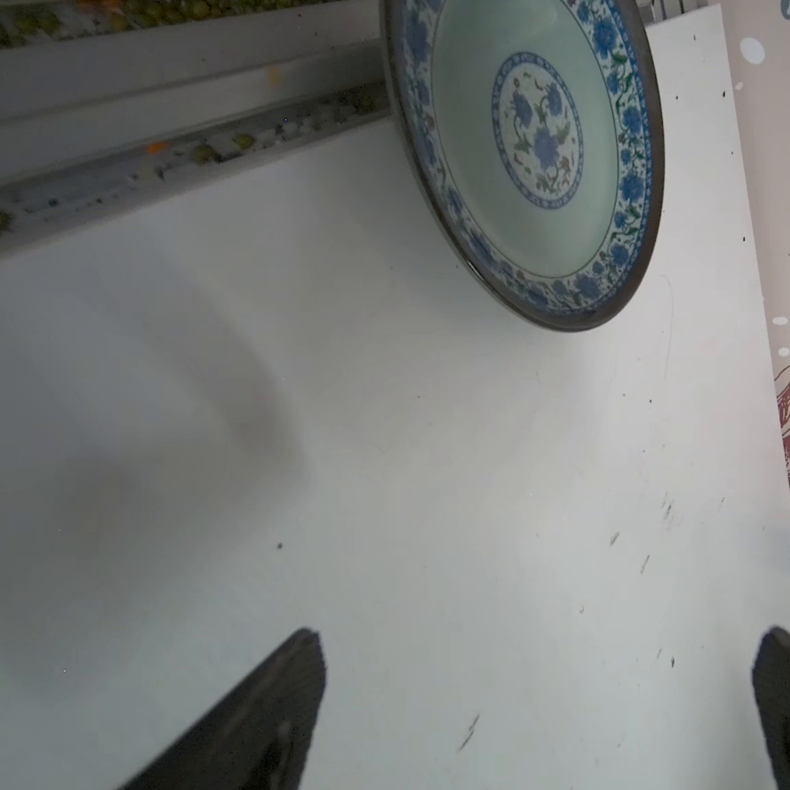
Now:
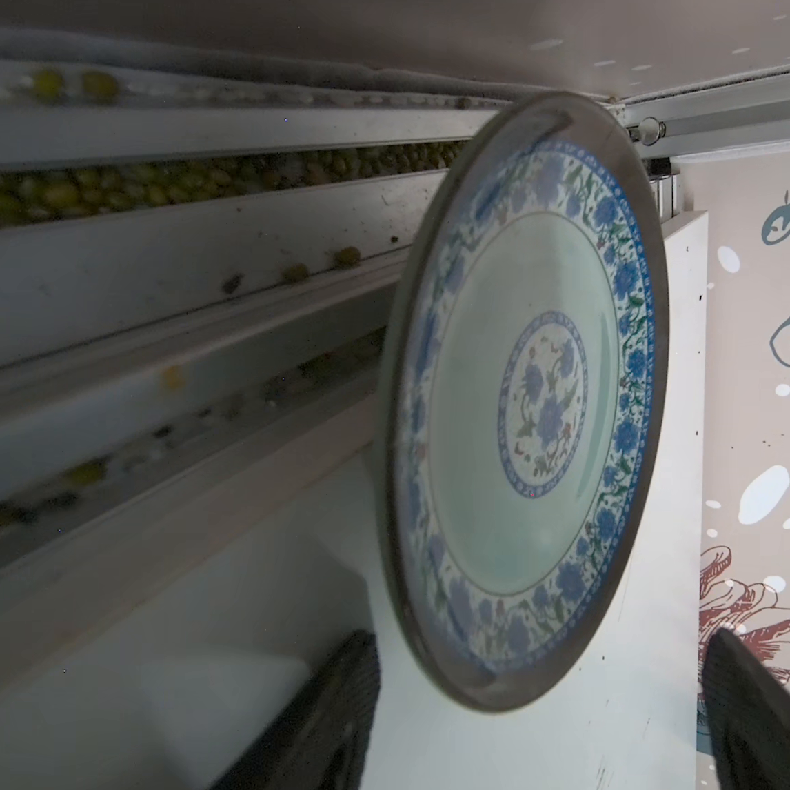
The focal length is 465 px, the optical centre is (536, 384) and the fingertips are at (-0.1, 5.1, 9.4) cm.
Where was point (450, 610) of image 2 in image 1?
[472, 241]
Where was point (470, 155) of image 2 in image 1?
out of view
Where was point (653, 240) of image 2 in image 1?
out of view
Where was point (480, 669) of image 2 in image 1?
[505, 287]
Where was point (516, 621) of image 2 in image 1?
[536, 289]
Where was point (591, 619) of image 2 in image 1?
[608, 309]
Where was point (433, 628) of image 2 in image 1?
[460, 235]
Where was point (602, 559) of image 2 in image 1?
[617, 278]
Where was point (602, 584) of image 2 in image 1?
[617, 292]
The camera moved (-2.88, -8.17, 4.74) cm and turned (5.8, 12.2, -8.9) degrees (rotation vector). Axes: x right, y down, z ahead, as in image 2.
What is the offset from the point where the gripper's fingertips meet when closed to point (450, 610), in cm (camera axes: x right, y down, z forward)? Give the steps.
Match in image 1: (472, 241)
Lens distortion: small
With the camera's turn undone = (472, 241) rotated by (-5.8, -12.2, 8.9) degrees = (390, 270)
Parallax in y = 270 - 610 = -340 px
Pixels from centre = 270 - 384 = -114 px
Depth = (focal length × move down - pixels from centre × move ahead) / parallax = (465 × (-8.17) - (-114) × 4.74) / (-340) = (-3799.05 - (-540.36)) / (-340) = -3258.69 / (-340) = 9.6 cm
Right of the camera ≈ -1.8 cm
Down from the camera ≈ 4.3 cm
Offset = (right, down, depth) - fingertips = (-1.8, 4.3, 9.6) - (-0.1, 5.1, 9.4) = (-1.7, -0.8, 0.2) cm
Between the fingers? maybe
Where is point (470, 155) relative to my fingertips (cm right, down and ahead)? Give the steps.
Match in image 1: out of view, so can't triangulate
Depth ≈ 7.8 cm
Right of the camera ≈ -1.1 cm
Down from the camera ≈ -3.6 cm
Offset = (right, down, depth) - fingertips = (-1.1, -3.6, 7.8) - (-0.1, 5.1, 9.4) = (-1.0, -8.7, -1.6) cm
Between the fingers? no
